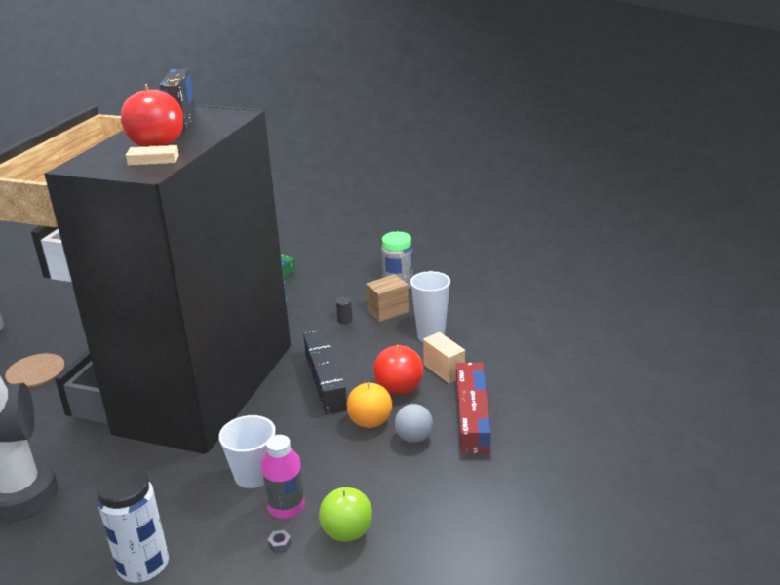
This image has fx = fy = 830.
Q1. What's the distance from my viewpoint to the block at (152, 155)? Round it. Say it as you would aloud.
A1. One hundred ten centimetres

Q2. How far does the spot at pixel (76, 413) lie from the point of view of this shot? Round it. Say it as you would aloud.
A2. One hundred thirty-two centimetres

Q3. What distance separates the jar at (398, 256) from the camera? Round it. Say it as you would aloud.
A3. One hundred sixty-one centimetres

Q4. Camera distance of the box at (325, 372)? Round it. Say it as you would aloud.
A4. One hundred thirty-four centimetres

